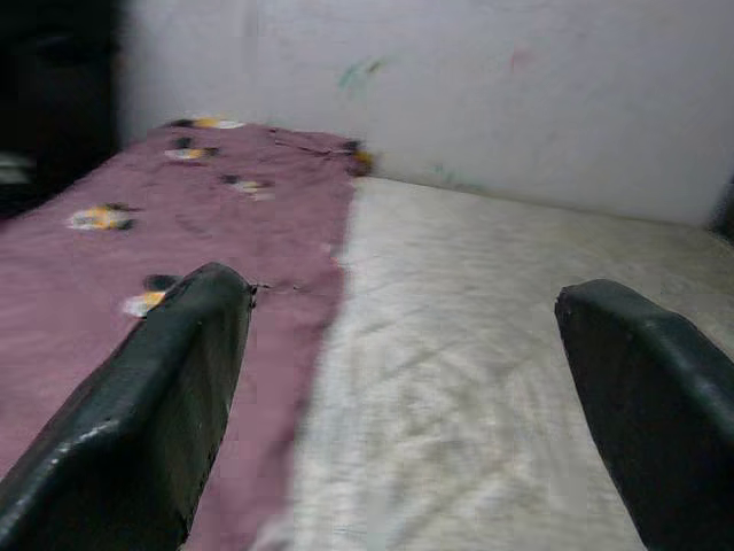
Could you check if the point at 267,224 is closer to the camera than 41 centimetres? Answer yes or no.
No.
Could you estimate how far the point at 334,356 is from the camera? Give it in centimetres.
About 70.9 centimetres.
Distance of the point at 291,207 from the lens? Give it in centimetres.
About 109.1 centimetres.
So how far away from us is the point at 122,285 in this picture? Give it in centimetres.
About 76.5 centimetres.
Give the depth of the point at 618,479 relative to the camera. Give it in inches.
About 3.2 inches.
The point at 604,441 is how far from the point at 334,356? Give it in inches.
About 25.1 inches.
